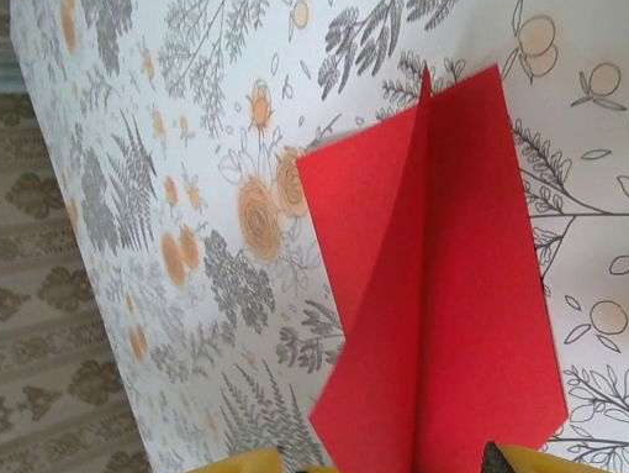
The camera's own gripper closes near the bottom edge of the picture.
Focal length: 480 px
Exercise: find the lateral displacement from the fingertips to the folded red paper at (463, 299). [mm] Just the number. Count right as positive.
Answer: 25
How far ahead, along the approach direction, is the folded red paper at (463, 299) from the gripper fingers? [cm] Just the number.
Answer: 6.2
